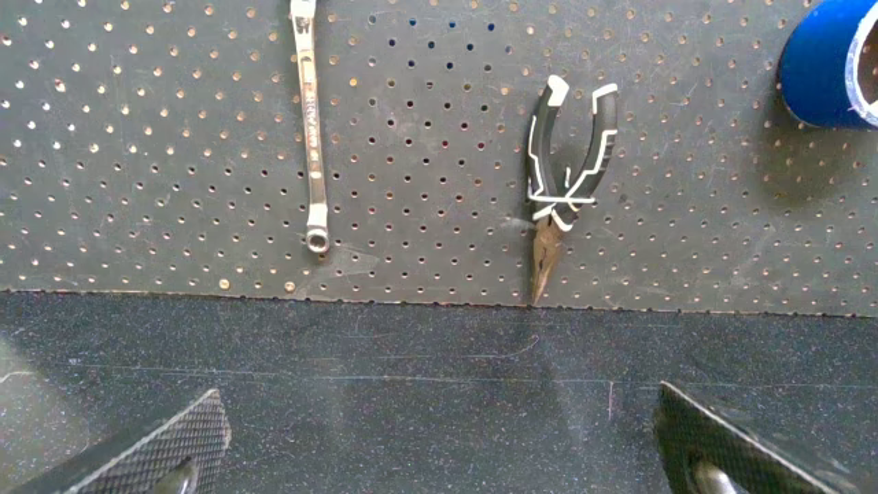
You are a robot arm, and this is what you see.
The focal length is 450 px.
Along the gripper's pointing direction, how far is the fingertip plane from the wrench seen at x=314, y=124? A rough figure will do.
23 cm
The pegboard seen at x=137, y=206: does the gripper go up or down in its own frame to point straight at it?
down
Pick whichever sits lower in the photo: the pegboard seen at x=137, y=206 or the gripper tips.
the gripper tips
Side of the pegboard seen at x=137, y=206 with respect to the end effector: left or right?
left
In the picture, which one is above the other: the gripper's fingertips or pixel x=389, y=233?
pixel x=389, y=233
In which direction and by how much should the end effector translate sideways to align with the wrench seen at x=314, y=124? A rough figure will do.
left: 9 cm
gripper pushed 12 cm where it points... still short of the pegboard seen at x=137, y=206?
yes
